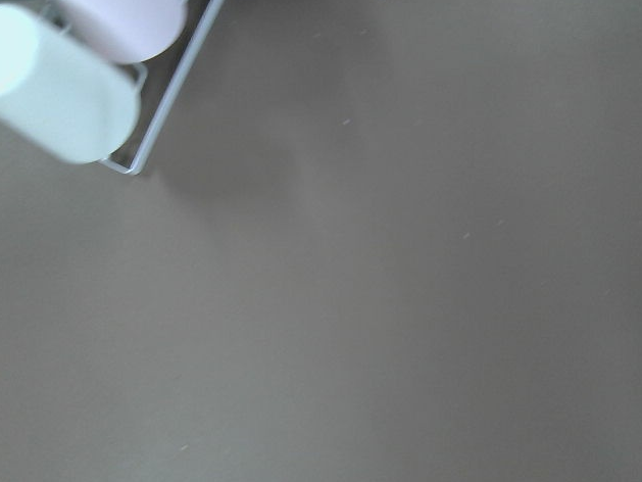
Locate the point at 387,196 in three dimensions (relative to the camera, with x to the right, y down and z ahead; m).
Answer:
(0.057, -0.038, 0.406)

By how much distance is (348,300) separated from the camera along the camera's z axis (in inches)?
16.07

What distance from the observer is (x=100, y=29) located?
0.976 ft

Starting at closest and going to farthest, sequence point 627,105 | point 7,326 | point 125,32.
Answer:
point 125,32 → point 627,105 → point 7,326

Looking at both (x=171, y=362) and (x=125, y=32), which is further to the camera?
(x=171, y=362)

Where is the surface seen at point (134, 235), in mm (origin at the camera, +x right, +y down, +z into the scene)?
(-164, -5, 418)

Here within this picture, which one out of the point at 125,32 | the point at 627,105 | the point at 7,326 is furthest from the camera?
the point at 7,326

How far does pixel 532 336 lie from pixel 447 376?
0.079 metres

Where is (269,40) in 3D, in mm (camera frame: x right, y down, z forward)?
(-44, -173, 410)

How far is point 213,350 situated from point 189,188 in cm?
14.3

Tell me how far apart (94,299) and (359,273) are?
0.236 metres

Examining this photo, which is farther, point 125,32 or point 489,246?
point 489,246

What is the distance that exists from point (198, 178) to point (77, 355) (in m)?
0.192

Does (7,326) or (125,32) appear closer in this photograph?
(125,32)

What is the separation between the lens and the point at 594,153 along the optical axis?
0.396 meters

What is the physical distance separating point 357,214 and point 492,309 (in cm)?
13.9

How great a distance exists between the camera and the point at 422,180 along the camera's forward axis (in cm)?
40.4

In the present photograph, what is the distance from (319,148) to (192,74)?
12.9 cm

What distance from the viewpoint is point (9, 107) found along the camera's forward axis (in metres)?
0.266

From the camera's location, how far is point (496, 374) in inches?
15.82

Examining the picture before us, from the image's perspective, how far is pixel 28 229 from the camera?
0.423 m

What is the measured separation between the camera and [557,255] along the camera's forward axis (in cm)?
39.8

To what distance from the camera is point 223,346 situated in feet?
1.360
